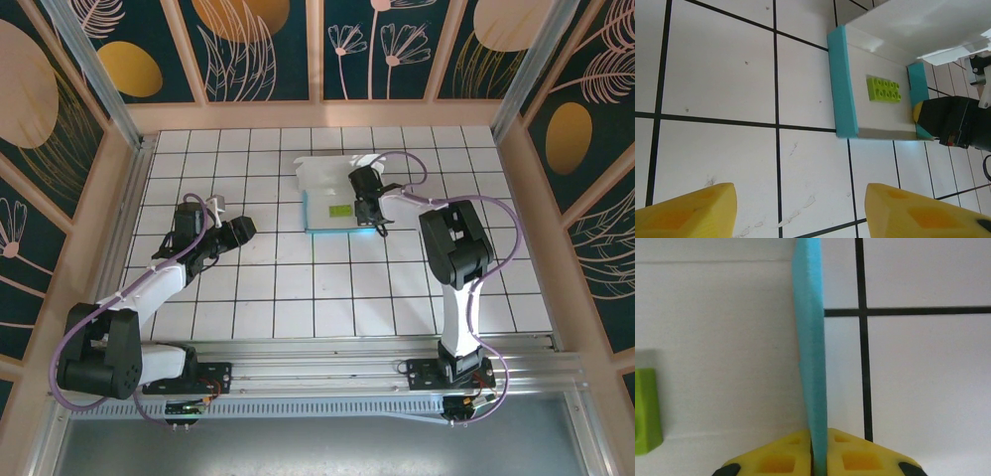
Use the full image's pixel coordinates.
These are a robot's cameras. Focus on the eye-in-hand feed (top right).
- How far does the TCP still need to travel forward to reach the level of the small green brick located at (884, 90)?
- About 24.9 cm along the axis.
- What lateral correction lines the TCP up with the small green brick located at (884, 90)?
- Roughly 12.4 cm right.
